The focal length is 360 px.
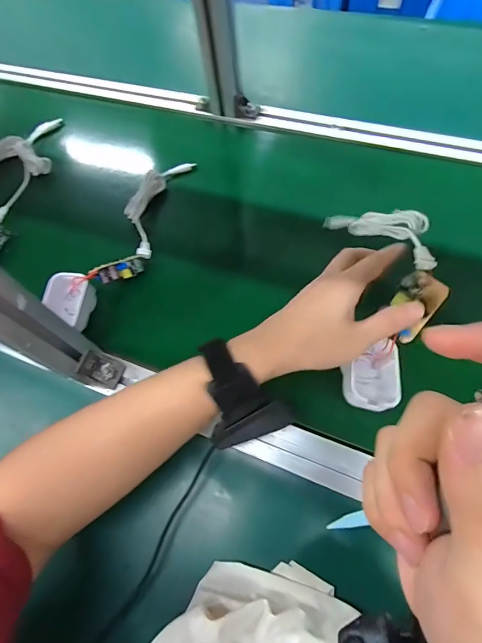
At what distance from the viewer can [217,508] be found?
341 millimetres

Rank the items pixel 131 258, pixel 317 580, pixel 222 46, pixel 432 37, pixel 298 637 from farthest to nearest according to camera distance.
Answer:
pixel 432 37 > pixel 222 46 > pixel 131 258 > pixel 317 580 > pixel 298 637

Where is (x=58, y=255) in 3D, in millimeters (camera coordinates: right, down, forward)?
(-329, -119, 643)

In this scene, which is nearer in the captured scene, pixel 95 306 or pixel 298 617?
pixel 298 617

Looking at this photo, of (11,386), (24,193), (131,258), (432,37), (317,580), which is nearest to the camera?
(317,580)

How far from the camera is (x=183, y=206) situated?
0.527m

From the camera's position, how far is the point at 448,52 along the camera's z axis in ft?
1.909

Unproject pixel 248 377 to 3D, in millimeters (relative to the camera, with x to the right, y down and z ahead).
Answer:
(6, 42, 270)

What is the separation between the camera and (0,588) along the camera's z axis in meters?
0.201

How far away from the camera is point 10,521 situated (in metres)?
0.244

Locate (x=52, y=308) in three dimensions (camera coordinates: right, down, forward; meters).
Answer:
(-0.219, -0.016, 0.416)

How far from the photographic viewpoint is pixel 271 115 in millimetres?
554

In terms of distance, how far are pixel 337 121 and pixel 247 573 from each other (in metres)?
0.587

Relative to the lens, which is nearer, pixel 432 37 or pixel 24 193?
pixel 24 193

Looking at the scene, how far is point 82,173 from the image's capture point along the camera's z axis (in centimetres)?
63.8

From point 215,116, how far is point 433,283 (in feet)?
1.421

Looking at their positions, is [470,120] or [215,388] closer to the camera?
[215,388]

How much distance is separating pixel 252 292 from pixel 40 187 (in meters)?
0.378

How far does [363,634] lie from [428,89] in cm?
73.8

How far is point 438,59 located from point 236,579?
78.2 cm

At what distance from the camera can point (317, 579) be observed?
0.293 metres

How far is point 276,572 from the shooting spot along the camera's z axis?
0.300 metres

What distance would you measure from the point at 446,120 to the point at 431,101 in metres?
0.041
